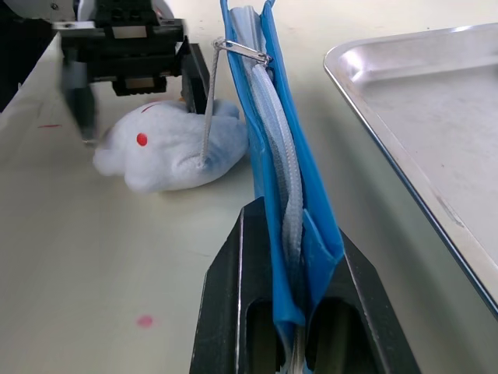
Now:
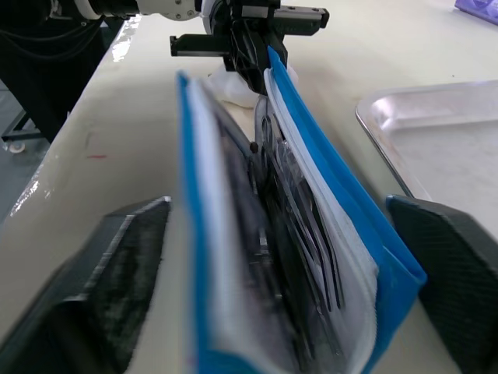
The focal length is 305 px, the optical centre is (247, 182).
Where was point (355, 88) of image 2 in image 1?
[326, 44]
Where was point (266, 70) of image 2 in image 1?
moved
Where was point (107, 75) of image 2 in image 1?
hidden
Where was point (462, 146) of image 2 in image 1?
[436, 94]
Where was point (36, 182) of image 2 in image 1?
out of view
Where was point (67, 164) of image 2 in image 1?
[15, 136]
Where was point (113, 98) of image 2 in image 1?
hidden
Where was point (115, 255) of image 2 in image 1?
on the gripper
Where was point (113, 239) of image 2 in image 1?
on the gripper
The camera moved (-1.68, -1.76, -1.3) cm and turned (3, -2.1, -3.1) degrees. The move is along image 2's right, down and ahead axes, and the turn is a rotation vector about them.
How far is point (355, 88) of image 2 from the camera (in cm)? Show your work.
Match in image 1: (326, 44)
Lens distortion: small
With the camera's turn undone = (326, 44) rotated by (-3, 2.1, 3.1) degrees = (343, 66)
Shift in y = 66 − 88 = -22 px
Pixels from centre = 66 − 182 = -116 px
Depth = (focal length × move down − pixels from centre × move ahead) ÷ shift = (305 × (-1.76) − (-116) × (-1.3)) ÷ (-22) = (-536.8 − 150.8) ÷ (-22) = -687.6 ÷ (-22) = 31.3 cm
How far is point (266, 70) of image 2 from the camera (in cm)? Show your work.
Match in image 1: it moved, so can't triangulate
Estimated depth ≈ 18.1 cm
